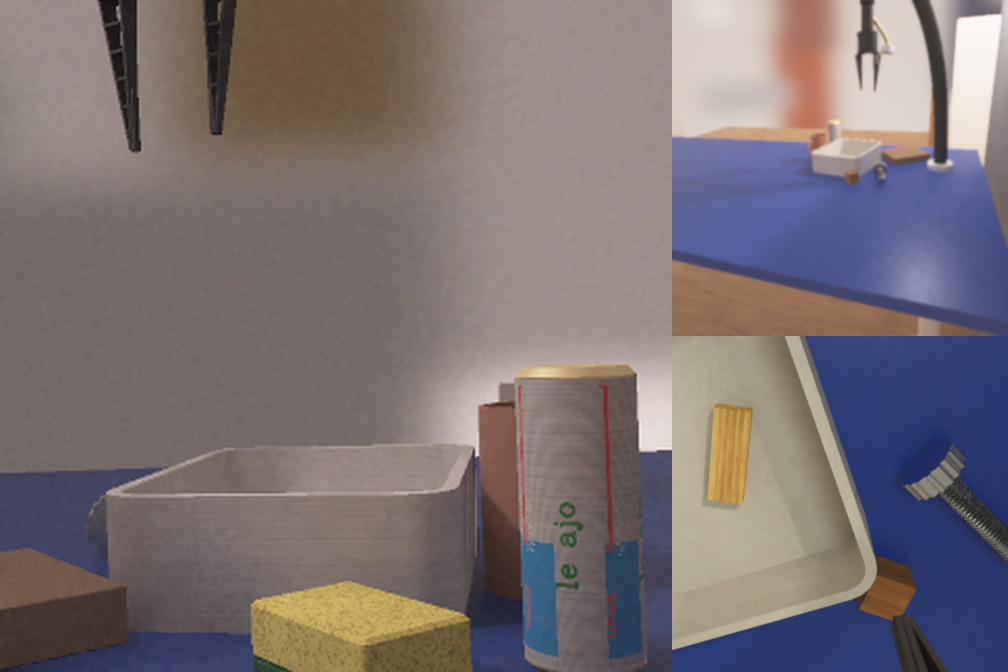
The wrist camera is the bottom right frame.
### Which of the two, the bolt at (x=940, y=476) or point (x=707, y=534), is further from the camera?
point (x=707, y=534)

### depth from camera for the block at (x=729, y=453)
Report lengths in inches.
15.5

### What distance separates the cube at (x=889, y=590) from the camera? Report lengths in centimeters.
43.0

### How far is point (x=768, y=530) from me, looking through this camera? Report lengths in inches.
17.2

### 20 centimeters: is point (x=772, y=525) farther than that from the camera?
yes

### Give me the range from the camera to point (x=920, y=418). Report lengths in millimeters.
409

